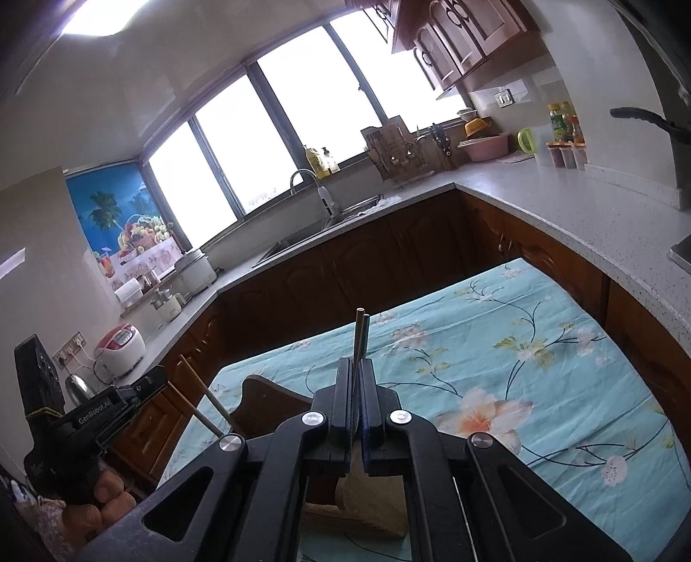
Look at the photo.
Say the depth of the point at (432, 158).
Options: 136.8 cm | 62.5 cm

136.8 cm

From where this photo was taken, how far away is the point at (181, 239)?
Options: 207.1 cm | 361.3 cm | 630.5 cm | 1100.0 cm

207.1 cm

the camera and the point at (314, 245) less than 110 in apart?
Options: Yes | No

Yes

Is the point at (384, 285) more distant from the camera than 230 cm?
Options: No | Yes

No

